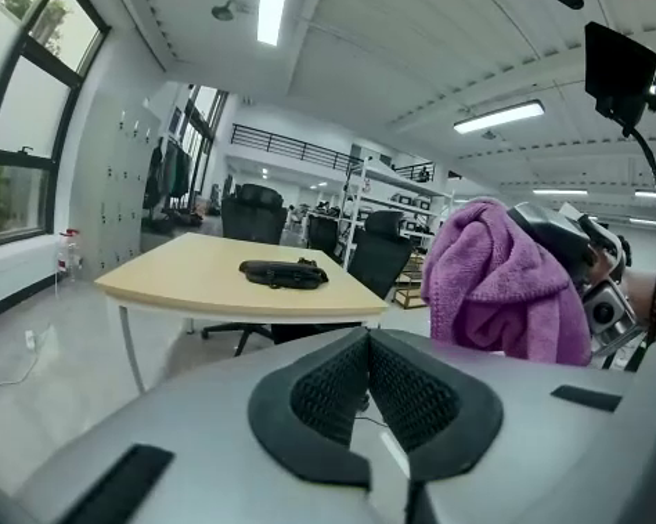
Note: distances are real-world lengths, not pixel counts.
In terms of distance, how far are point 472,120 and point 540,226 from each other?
2722 mm

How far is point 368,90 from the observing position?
2.176 meters

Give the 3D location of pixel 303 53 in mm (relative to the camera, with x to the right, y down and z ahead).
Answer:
(-381, -2313, 1684)

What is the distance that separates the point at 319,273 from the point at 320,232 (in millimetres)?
2411

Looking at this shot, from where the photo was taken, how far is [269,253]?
1.287 metres

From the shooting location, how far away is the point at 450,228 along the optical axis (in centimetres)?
14.3

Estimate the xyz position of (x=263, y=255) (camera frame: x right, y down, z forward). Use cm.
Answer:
(-37.5, -3.5, 122.4)

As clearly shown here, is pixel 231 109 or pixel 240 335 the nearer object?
pixel 240 335

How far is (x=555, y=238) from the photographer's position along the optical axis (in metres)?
0.092

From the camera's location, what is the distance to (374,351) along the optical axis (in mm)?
102

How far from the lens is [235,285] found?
29.28 inches

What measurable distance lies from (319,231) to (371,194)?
989mm

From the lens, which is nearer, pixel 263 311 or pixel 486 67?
pixel 263 311

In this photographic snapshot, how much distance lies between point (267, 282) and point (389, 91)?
2.789 metres

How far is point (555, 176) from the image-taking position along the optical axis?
253.6 centimetres

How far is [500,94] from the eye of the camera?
4.188 feet

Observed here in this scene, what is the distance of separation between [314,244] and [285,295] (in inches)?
95.69

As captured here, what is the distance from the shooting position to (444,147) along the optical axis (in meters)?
3.214

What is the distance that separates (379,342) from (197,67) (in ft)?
12.732

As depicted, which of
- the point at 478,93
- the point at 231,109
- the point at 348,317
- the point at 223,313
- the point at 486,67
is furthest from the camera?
the point at 231,109

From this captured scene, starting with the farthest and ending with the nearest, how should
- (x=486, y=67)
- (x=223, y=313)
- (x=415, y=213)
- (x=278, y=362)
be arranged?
(x=415, y=213)
(x=486, y=67)
(x=223, y=313)
(x=278, y=362)

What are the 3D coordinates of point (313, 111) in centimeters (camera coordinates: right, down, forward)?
(-30.6, -234.7, 279.6)

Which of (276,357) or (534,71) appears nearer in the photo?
(276,357)
